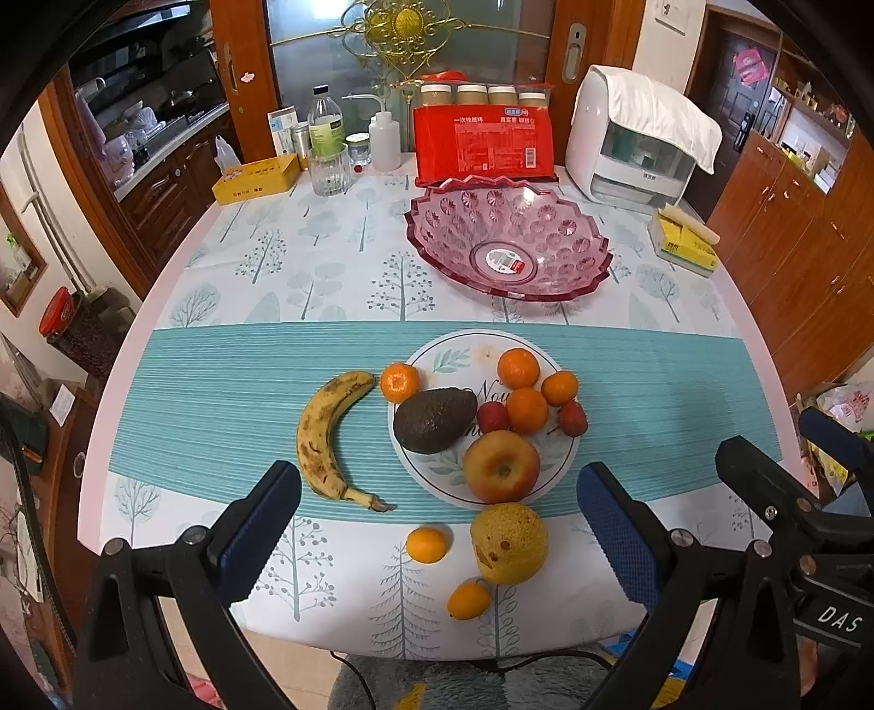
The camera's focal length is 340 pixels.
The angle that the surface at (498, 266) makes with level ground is 1°.
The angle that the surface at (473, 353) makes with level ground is 0°.
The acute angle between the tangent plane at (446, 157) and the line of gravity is 20°.
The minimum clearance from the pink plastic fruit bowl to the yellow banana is 0.14 m.
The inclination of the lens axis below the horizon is 57°.
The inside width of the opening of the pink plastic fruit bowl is 0.26 m.
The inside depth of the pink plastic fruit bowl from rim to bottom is 0.07 m.
